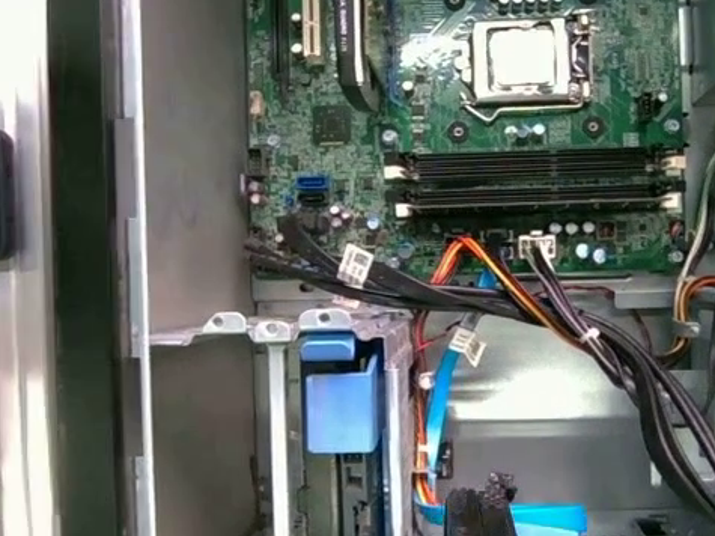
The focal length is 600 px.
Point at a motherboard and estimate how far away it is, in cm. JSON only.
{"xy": [464, 71], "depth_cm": 33.1}
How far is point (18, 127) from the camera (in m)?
0.36
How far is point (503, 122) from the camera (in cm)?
33.2
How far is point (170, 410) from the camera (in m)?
0.25
